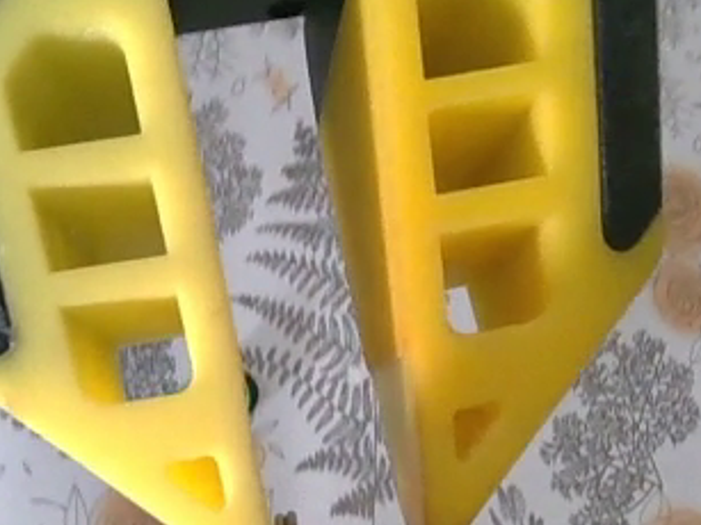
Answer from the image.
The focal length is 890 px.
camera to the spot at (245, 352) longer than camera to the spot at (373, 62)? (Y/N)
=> Y
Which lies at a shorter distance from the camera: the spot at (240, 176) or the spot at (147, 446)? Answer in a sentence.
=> The spot at (147, 446) is closest.
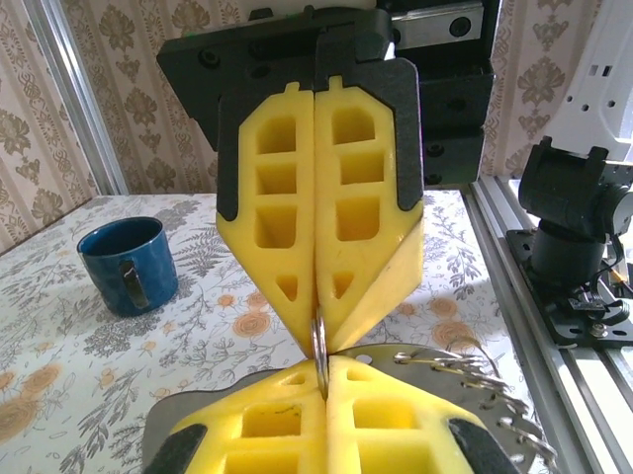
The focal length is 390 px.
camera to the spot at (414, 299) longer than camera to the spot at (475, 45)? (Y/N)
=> Y
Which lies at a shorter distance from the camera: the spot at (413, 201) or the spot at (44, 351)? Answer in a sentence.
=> The spot at (413, 201) is closest.
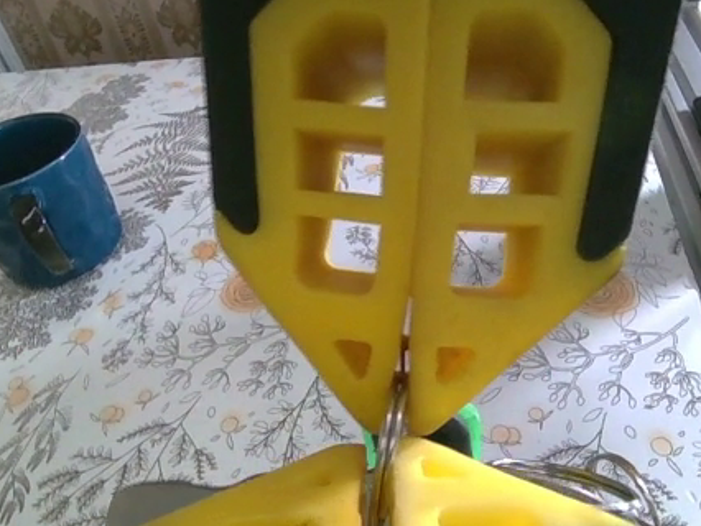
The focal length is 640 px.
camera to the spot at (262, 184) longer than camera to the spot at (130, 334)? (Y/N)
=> N
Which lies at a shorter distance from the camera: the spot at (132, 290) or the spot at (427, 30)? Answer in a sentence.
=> The spot at (427, 30) is closest.
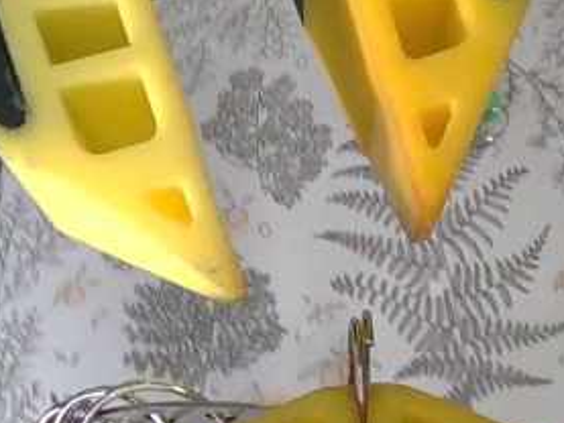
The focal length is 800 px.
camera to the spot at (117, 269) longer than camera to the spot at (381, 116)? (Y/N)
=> Y
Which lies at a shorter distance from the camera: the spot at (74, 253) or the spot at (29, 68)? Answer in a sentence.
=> The spot at (29, 68) is closest.
